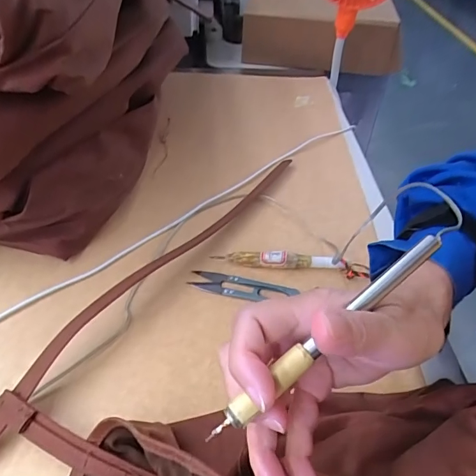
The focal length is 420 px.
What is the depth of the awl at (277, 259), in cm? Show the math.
Endpoints: (210, 257), (332, 257)
Real size: about 11.7 cm
Size in pixels = 332 - 210 = 122 px
Distance from the camera = focal length * real size / size in pixels = 420 * 11.7 / 122 = 40.3 cm
